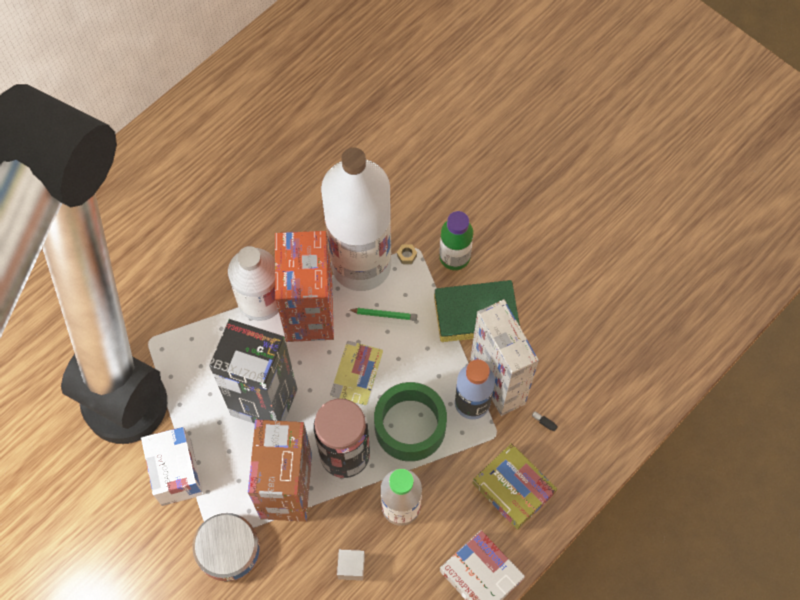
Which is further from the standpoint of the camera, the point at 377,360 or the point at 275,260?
the point at 377,360

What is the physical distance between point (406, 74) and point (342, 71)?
0.100 metres

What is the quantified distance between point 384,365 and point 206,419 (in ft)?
0.848

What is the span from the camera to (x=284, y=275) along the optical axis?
1.594 m

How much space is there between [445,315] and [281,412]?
0.269m

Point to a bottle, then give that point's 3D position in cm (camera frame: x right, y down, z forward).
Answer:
(358, 221), at (-5.3, -10.0, 154.9)

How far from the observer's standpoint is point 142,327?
1737 mm

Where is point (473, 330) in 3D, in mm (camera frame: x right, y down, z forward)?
(103, 43, 1702)

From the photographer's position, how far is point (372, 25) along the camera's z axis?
193.7cm

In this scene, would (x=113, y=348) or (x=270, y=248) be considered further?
(x=270, y=248)

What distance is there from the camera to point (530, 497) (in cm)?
161.1

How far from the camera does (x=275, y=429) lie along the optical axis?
152.1 centimetres

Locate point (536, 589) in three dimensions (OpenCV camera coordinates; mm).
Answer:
(254, 539, 2261)

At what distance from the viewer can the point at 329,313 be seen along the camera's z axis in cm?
163.5

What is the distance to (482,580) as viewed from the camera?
1.571 m

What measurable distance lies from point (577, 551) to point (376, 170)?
1050 mm

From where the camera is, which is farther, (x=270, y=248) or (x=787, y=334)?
(x=787, y=334)

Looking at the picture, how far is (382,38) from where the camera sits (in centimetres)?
192.7
